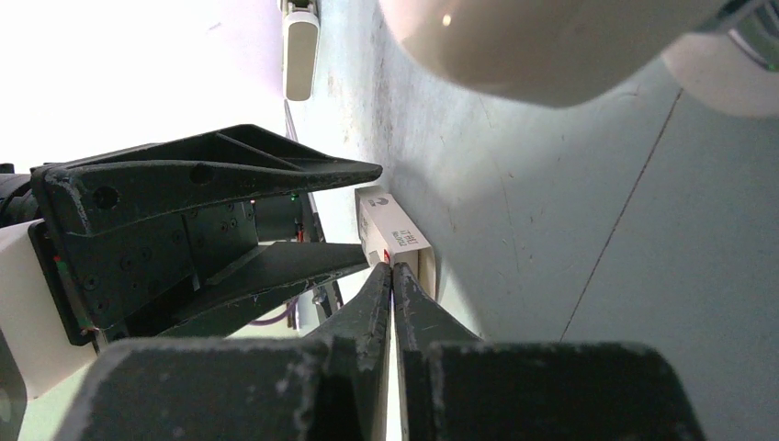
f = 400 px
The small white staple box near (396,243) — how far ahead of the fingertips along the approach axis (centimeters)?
0.9 cm.
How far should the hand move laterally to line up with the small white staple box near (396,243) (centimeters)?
0.2 cm to the right.
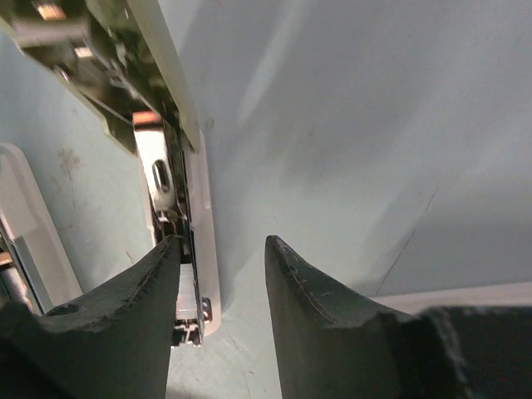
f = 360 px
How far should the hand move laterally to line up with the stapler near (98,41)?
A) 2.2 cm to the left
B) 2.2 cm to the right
A)
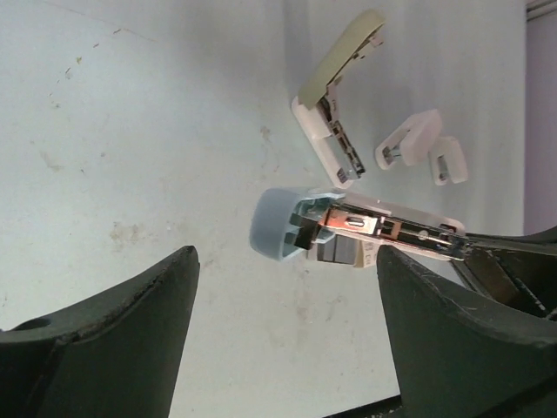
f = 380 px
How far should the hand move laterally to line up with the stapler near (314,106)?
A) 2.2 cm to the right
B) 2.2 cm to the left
A)
